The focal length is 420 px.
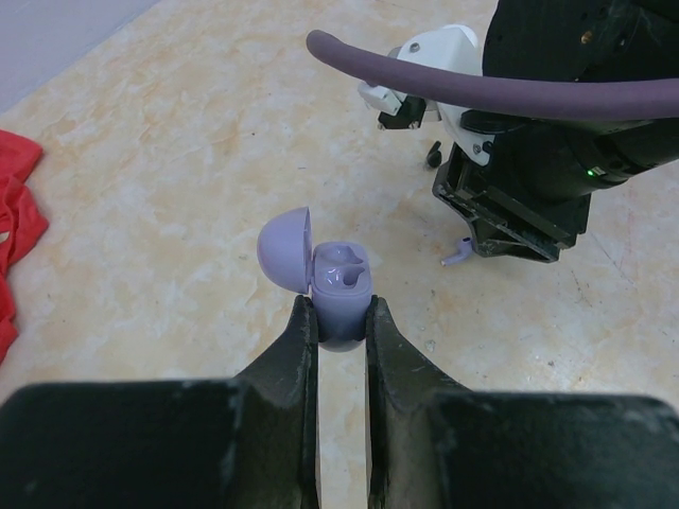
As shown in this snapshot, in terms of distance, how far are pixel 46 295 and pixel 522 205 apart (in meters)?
0.40

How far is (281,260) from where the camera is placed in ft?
0.43

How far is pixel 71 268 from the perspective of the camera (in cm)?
37.8

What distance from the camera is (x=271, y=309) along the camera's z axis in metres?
0.34

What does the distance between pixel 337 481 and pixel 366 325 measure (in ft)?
0.69

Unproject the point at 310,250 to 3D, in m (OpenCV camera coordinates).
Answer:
(-0.012, -0.001, 0.140)

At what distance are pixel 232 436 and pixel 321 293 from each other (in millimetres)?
89

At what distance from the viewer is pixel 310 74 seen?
0.46 meters

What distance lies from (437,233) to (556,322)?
0.12 meters

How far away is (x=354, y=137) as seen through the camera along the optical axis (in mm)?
417

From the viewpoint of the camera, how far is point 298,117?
435 mm

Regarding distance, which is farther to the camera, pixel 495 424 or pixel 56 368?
pixel 56 368

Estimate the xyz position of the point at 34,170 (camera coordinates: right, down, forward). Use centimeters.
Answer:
(-32.9, -9.0, 43.4)

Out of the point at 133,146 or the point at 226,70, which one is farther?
the point at 226,70

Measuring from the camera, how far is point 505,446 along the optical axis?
3.8 cm

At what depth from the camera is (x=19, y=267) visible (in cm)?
38.3

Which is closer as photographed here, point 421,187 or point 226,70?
point 421,187

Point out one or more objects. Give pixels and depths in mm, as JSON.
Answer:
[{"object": "lavender charging case", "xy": [337, 286], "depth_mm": 134}]
